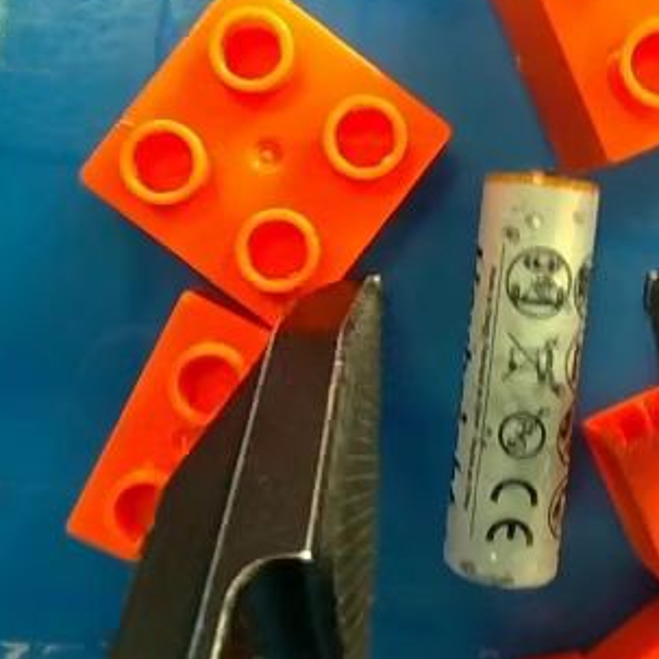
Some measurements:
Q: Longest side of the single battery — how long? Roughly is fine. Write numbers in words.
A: forty-nine millimetres
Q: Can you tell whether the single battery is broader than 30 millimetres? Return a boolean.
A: false
